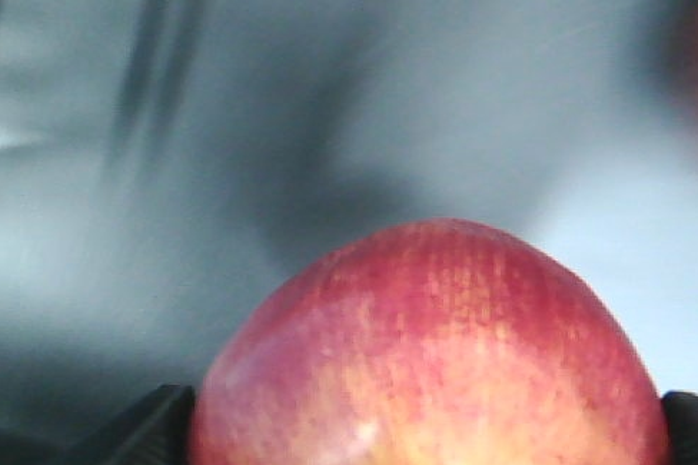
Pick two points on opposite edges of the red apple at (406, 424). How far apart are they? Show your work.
True size ≈ 7.1 cm
Edges: (192, 424), (664, 424)
Size in the image = 664 - 192 = 472 px
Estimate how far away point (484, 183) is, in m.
0.220
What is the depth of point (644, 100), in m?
0.215
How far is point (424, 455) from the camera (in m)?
0.089
